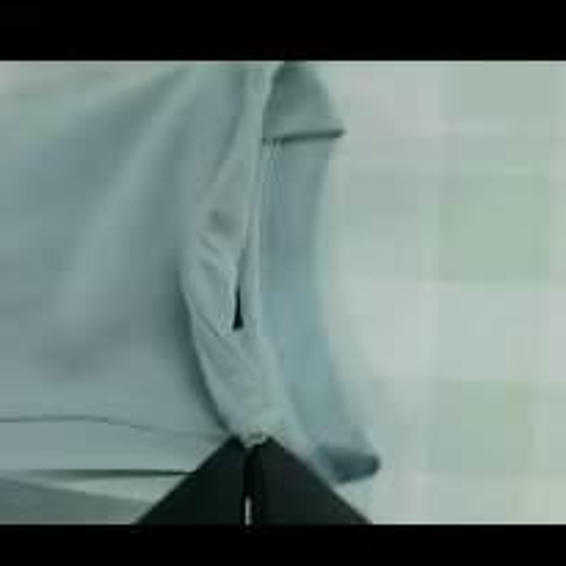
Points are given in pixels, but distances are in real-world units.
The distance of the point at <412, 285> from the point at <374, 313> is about 19 millimetres.
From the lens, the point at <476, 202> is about 254 millimetres away.
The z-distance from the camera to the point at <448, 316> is 260 millimetres.
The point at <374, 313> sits 259 millimetres from the camera.
